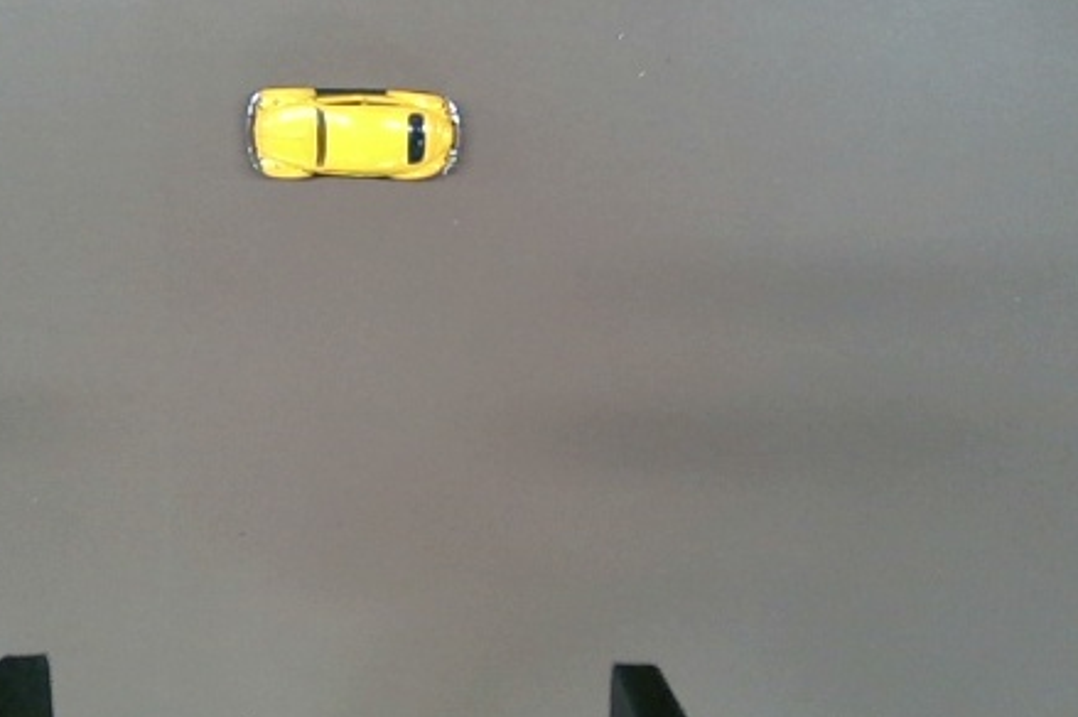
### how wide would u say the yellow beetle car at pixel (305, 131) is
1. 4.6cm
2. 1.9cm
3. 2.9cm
1

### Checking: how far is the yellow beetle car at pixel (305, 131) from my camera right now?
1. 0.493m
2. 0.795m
1

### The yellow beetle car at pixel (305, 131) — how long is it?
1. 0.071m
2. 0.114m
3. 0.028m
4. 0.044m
2

